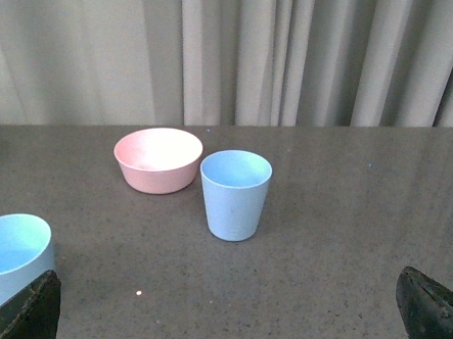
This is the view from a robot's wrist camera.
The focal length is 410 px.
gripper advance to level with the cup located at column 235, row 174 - 0.355 meters
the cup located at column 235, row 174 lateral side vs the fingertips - right
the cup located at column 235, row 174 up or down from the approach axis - down
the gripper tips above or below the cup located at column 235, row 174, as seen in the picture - below
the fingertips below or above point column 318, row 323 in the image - above
